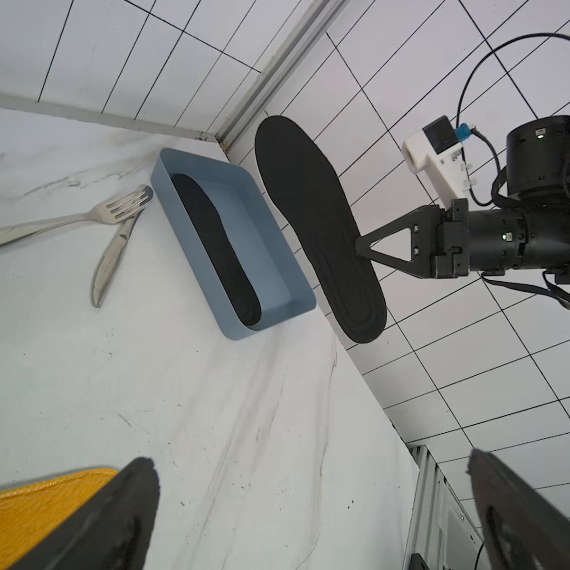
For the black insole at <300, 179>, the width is 58 millimetres.
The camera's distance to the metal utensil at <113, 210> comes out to 370 millimetres.
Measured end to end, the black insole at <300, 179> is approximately 220 millimetres.
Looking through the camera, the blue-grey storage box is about 548 millimetres away.
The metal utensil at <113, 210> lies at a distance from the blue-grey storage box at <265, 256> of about 239 millimetres.
